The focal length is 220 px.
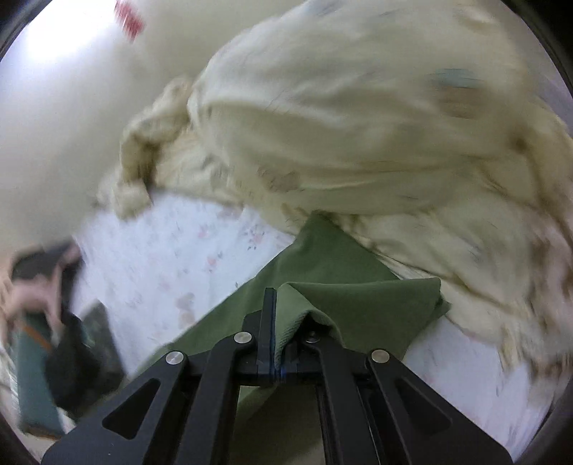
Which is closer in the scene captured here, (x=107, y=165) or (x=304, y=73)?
(x=304, y=73)

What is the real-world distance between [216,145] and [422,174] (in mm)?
378

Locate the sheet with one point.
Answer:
(172, 257)

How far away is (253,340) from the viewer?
0.257ft

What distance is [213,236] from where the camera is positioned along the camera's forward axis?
435 mm

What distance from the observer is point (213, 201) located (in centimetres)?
50.6

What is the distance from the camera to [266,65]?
198 millimetres

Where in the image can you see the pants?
[358,304]

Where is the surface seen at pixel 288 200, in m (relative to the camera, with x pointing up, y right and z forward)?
(0.055, 0.014, 0.326)

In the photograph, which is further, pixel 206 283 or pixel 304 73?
pixel 206 283

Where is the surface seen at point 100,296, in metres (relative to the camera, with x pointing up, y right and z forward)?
(-0.176, -0.532, 0.483)

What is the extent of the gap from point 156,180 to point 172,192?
0.435 feet

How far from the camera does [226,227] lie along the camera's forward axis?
1.426ft

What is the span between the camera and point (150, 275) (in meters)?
0.439

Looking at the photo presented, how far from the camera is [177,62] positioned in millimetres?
936

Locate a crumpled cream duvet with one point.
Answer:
(358, 125)

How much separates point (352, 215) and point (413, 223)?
8.7cm

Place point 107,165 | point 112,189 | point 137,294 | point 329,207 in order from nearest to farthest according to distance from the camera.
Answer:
point 329,207 < point 137,294 < point 112,189 < point 107,165

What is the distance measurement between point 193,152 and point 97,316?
1.694ft

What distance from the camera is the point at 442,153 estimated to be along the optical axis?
0.561 ft
